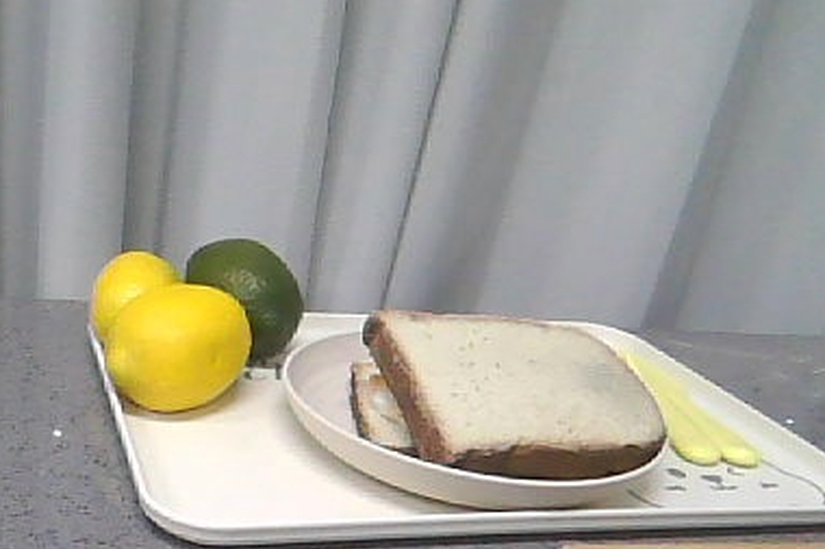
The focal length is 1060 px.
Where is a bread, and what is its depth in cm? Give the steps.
Location: (498, 396)
Endpoints: (389, 386), (659, 409)
Size in pixels = √((659 − 389)² + (409 − 386)²) = 271 px
Actual size ≈ 14.1 cm
Distance = focal length × actual size / size in pixels = 1060 × 14.1 / 271 = 55.2 cm
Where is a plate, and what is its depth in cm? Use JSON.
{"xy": [320, 367], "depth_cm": 61.0}
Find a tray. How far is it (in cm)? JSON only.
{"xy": [229, 471], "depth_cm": 50.2}
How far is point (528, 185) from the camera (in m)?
0.797
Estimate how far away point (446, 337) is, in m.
0.532
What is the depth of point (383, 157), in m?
0.711
